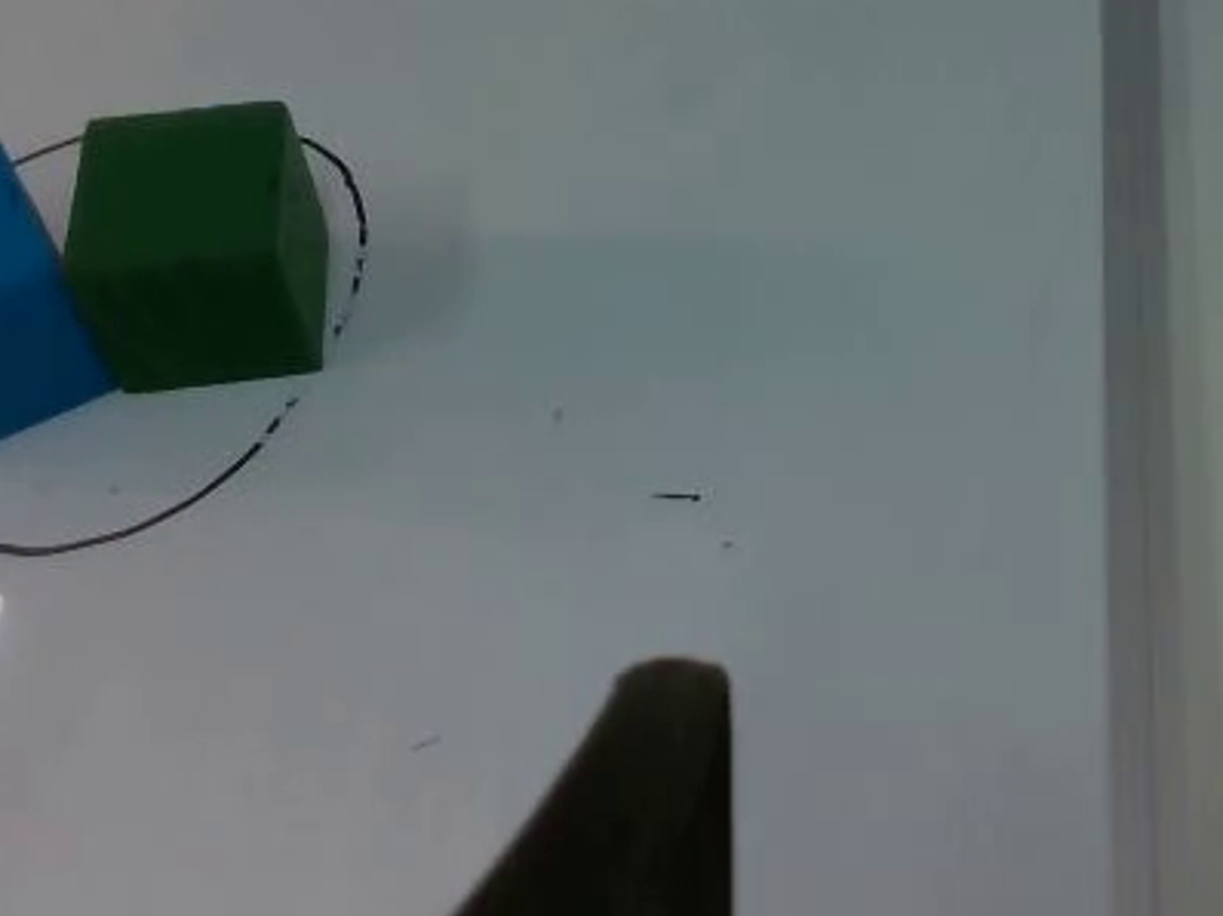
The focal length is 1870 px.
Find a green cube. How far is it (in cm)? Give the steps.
Location: (195, 247)
Edges: (181, 111), (210, 383)
Size in the image = √((210 - 181)² + (383 - 111)²) = 274 px
Real size ≈ 6.7 cm
Distance from the camera = focal length × real size / size in the image = 1870 × 6.7 / 274 = 45.7 cm
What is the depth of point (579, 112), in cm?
53.3
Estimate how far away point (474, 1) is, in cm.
56.5
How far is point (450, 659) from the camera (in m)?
0.42
